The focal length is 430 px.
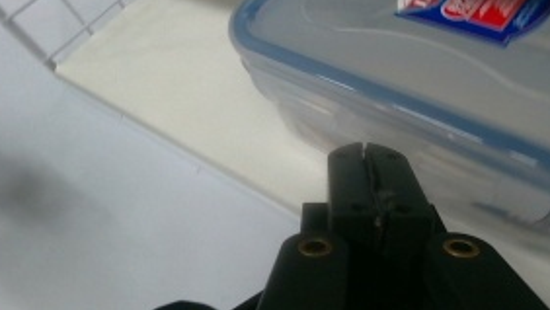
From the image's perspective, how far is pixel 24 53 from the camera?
0.288m

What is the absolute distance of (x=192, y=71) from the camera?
20.5 centimetres

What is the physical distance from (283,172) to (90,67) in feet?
0.442

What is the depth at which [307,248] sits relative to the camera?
0.241 feet

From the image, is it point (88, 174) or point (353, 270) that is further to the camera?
point (88, 174)

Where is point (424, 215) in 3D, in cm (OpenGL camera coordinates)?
(2.7, -1.1, -7.4)

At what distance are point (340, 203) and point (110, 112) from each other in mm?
179

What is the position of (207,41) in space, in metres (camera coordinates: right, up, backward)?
(-0.032, 0.056, -0.215)

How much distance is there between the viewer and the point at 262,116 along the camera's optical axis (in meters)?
0.175

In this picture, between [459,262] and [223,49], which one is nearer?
[459,262]

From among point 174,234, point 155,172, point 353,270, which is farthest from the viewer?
point 155,172

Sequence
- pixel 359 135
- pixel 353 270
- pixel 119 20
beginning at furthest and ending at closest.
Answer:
pixel 119 20
pixel 359 135
pixel 353 270

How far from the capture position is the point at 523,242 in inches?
4.54

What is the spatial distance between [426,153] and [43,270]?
16.0 centimetres

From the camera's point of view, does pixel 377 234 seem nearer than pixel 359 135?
Yes

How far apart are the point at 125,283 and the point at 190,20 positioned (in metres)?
0.137

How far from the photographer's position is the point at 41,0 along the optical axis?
32.7 cm

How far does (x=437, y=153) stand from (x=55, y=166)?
187 millimetres

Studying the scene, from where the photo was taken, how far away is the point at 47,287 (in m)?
0.175

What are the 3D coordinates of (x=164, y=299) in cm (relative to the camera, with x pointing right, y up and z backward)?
(-3.9, -5.2, -15.6)

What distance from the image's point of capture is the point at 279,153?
0.530ft

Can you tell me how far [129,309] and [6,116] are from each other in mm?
155

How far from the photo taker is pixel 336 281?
0.064 m
